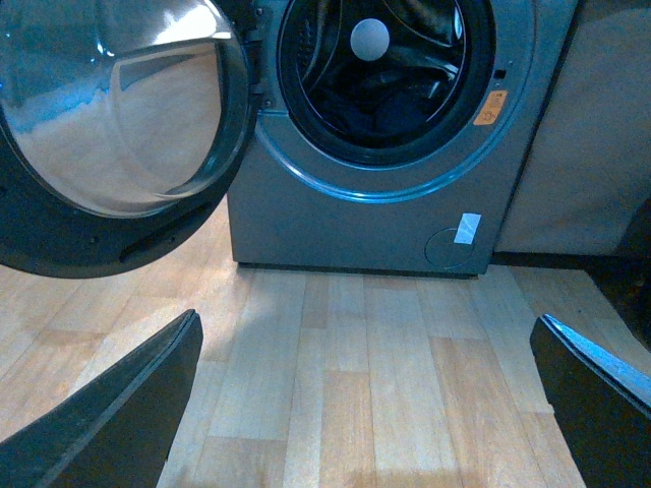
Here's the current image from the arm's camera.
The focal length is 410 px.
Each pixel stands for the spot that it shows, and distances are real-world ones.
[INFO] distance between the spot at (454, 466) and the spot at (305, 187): 59.3 cm
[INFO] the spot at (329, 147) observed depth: 84.5 cm
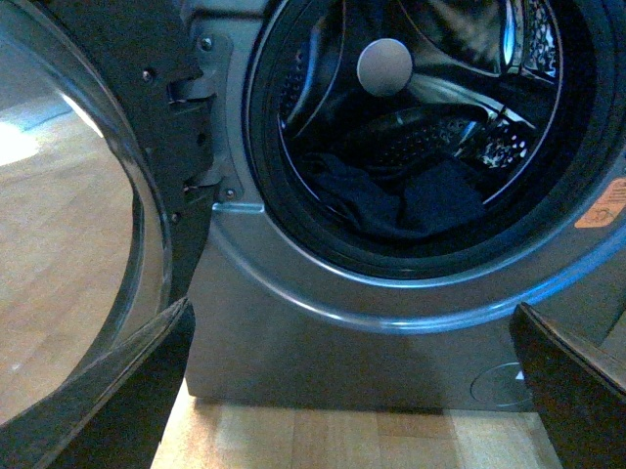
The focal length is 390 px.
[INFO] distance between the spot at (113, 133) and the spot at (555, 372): 21.8 cm
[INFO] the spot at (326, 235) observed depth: 46.2 cm
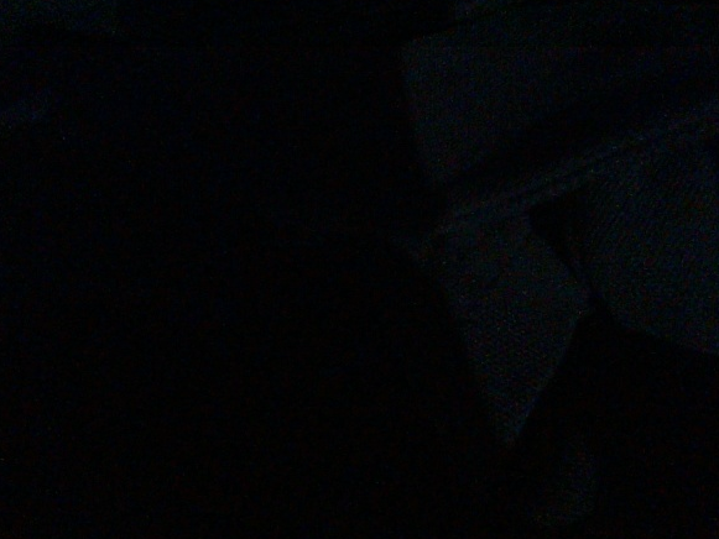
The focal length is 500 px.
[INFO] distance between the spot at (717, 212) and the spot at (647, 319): 2.1 cm
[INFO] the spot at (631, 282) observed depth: 8.8 cm
